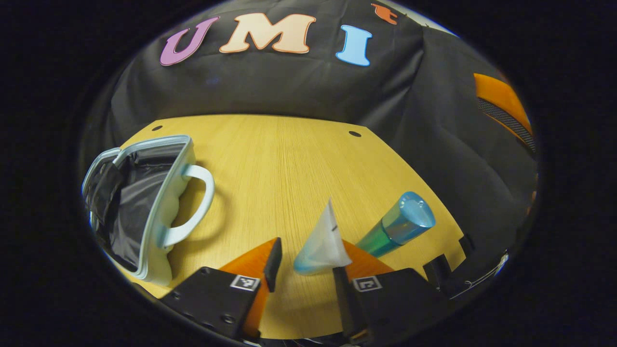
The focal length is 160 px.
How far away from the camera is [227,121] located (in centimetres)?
46.6

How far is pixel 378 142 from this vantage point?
530 millimetres

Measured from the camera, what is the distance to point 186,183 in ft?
0.612

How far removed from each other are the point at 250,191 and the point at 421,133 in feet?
2.897

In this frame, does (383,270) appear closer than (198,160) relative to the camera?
Yes

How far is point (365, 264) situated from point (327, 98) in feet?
2.095

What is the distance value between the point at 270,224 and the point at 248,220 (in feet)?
0.108

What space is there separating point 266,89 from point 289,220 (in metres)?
0.531

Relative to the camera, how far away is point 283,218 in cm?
21.2

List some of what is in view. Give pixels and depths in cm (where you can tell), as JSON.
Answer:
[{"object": "suitcase", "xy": [144, 202]}, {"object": "pale tube", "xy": [322, 243]}, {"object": "bottle", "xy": [395, 231]}, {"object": "wooden table", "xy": [289, 159], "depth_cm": 33.6}]

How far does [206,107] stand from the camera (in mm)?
466

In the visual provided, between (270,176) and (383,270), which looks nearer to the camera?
(383,270)

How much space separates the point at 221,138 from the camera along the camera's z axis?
0.369 metres

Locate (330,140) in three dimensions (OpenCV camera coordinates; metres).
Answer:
(0.070, -0.123, 0.453)

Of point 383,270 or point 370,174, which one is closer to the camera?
point 383,270

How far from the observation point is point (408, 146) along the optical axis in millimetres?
728

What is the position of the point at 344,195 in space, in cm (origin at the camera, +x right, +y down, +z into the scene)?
(6.6, 4.0, 27.1)

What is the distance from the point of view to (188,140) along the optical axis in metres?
0.192
